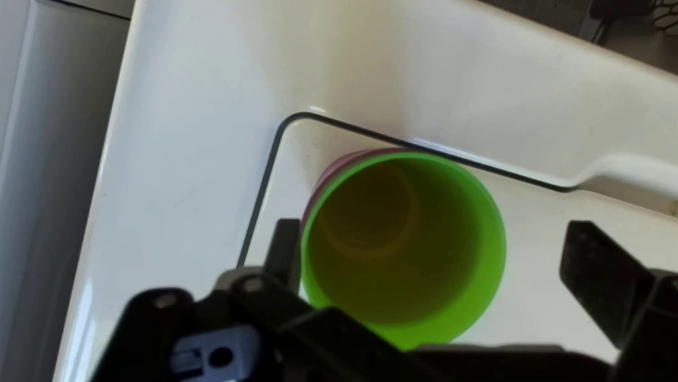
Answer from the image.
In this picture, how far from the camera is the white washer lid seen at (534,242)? Approx. 0.300 metres.
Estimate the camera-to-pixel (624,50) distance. Approx. 0.956 metres.
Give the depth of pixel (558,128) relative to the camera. Approx. 0.283 metres.
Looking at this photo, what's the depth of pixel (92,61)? Approx. 0.362 metres.
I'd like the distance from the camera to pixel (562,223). Approx. 0.300 metres.
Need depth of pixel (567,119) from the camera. Approx. 0.282 metres.
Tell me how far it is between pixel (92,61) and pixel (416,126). Approx. 0.249 metres.
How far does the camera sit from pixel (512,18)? Approx. 0.264 metres.
